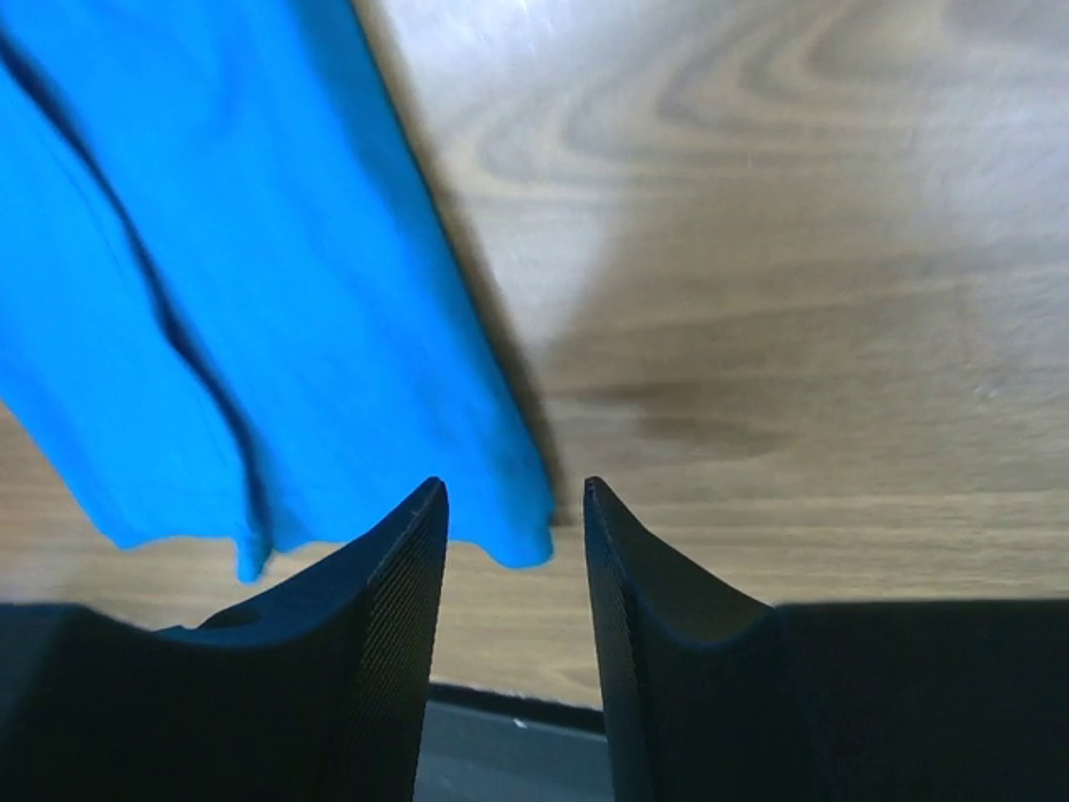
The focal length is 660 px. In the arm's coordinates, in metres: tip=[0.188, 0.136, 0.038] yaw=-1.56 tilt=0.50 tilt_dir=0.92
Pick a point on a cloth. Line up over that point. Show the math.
Cloth: at (246, 355)
Where the gripper would land: (557, 427)
Error right in the picture ≈ -0.096 m
Error up in the picture ≈ 0.006 m
Picture right, in the arm's axes = (cos(yaw), sin(yaw)) = (cos(-1.56), sin(-1.56)) = (0.011, -1.000)
Picture up, in the arm's axes = (-sin(yaw), cos(yaw)) = (1.000, 0.011)
Move = error right · picture right + error up · picture up = -0.096 · (0.011, -1.000) + 0.006 · (1.000, 0.011) = (0.005, 0.096) m
Goal = tip + move = (0.188, 0.136) + (0.005, 0.096) = (0.193, 0.232) m
Length of the move = √(0.005² + 0.096²) = 0.096 m
Lined up already (within 0.02 m)? 0.096 ≥ 0.02, so no
